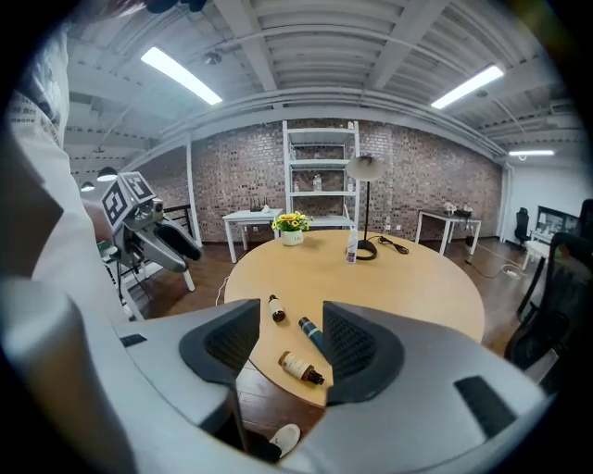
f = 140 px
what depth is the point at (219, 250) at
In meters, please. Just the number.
2.675
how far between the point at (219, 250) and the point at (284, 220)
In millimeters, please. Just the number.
2476
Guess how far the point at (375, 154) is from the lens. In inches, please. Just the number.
85.0
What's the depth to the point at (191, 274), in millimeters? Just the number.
1790
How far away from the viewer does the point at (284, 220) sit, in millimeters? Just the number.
752
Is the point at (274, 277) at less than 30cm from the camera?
No
